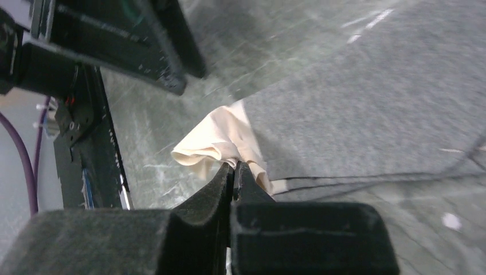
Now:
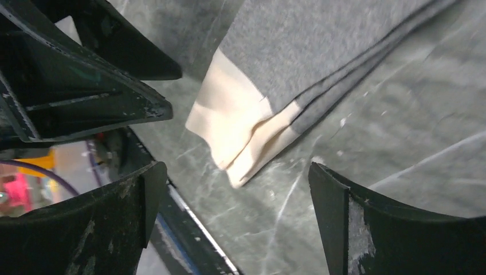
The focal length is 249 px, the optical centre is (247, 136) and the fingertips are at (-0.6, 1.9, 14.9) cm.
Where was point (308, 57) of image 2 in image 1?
[312, 153]
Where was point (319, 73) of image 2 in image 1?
[315, 171]
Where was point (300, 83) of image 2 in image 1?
[296, 169]
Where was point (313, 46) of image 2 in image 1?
[320, 147]
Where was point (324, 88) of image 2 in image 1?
[314, 184]
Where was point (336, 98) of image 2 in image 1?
[318, 196]
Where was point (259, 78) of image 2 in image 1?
[264, 145]
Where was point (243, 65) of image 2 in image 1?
[256, 126]
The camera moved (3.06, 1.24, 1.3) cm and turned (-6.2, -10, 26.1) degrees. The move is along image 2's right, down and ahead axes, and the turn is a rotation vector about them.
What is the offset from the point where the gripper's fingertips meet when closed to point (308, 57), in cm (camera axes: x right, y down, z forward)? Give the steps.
In image 1: (312, 153)
Lens distortion: small
Corrected for the turn = (312, 153) rotated by (6.2, 10, -26.1) degrees = (355, 84)
Parallax in x = 355 − 308 = 47 px
Pixels from centre = 355 − 247 = 108 px
Depth = (focal length × move right − pixels from centre × move ahead) / parallax = (249 × 3.06 − 108 × 1.3) / 47 = (761.94 − 140.4) / 47 = 621.54 / 47 = 13.2 cm
Right of the camera = (x − centre x) × depth / focal length = (308 − 247) × 13.2 / 249 = 3.2 cm
Down from the camera = (y − centre y) × depth / focal length = (57 − 136) × 13.2 / 249 = -4.2 cm
Offset = (right, down, depth) − fingertips = (3.2, -4.2, 13.2) − (-0.6, 1.9, 14.9) = (3.8, -6.1, -1.7) cm
Between the fingers? no
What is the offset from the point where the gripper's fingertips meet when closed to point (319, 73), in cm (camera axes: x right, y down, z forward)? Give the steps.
In image 1: (315, 171)
Lens distortion: small
Corrected for the turn = (315, 171) rotated by (6.2, 10, -26.1) degrees = (366, 100)
Parallax in x = 366 − 319 = 47 px
Pixels from centre = 366 − 247 = 119 px
Depth = (focal length × move right − pixels from centre × move ahead) / parallax = (249 × 3.06 − 119 × 1.3) / 47 = (761.94 − 154.7) / 47 = 607.24 / 47 = 12.9 cm
Right of the camera = (x − centre x) × depth / focal length = (319 − 247) × 12.9 / 249 = 3.7 cm
Down from the camera = (y − centre y) × depth / focal length = (73 − 136) × 12.9 / 249 = -3.3 cm
Offset = (right, down, depth) − fingertips = (3.7, -3.3, 12.9) − (-0.6, 1.9, 14.9) = (4.3, -5.2, -2.0) cm
Between the fingers? no
